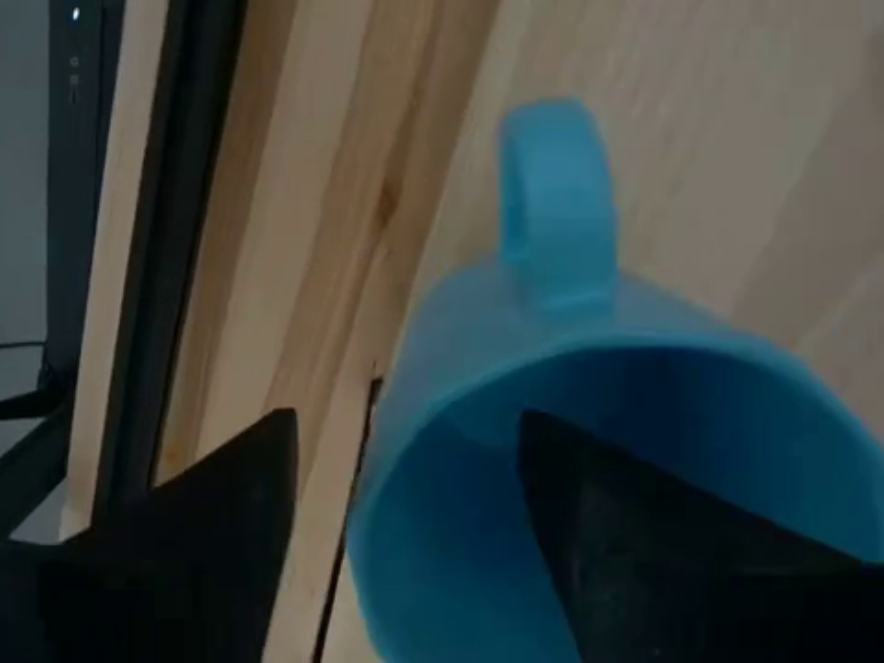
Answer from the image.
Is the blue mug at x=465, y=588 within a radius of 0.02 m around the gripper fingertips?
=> no
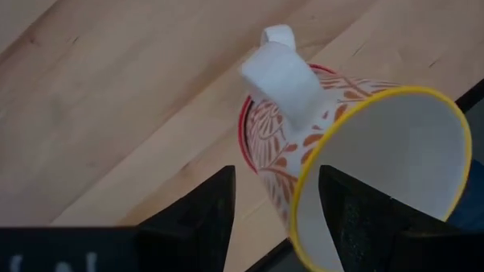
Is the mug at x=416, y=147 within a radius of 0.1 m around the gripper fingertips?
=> yes
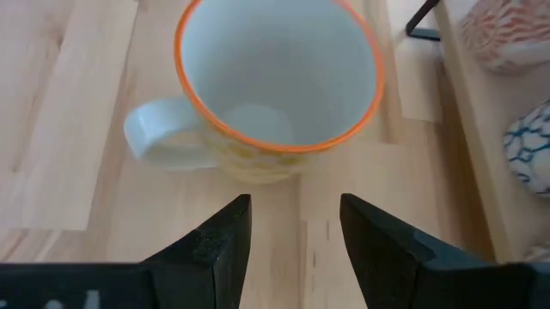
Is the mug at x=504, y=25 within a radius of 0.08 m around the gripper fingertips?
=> no
